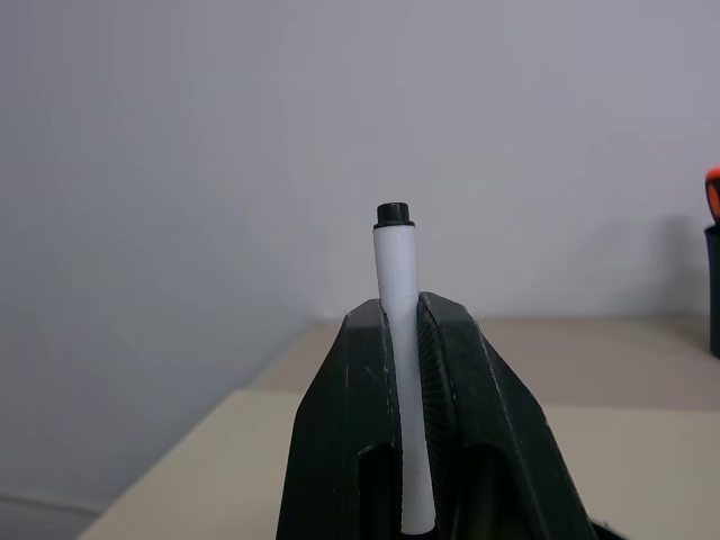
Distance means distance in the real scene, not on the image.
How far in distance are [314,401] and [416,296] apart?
0.037 m

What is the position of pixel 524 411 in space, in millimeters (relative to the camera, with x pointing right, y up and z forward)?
(23, -20, 62)

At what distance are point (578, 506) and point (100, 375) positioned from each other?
95.8cm

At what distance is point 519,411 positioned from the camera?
0.062 m

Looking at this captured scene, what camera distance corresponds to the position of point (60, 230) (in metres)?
0.782

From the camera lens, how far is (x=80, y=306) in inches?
31.76

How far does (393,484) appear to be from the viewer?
0.199ft

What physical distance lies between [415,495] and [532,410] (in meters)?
0.038

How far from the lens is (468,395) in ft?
0.205

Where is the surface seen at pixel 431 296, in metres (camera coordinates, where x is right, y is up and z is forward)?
(0.015, -0.005, 0.093)

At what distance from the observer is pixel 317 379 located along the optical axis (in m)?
0.069

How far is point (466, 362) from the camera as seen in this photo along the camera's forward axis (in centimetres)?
6.8

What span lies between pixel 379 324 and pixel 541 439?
32mm

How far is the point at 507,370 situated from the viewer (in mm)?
69

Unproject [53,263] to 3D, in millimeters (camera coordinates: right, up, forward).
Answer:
(-559, 15, 794)

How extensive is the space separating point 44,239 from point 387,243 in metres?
0.909

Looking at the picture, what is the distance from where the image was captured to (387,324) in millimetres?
87

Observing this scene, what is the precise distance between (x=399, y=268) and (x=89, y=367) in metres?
0.937
